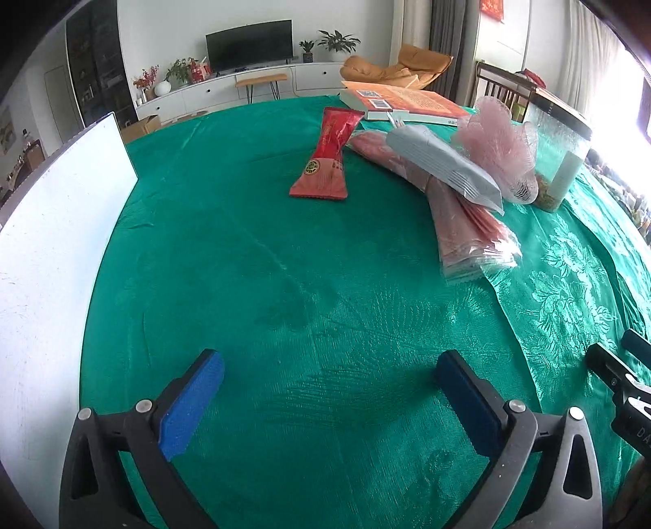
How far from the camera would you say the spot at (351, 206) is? 18.1 centimeters
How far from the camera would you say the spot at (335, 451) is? 9.0 centimeters
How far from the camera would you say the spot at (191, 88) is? 172.2 centimeters
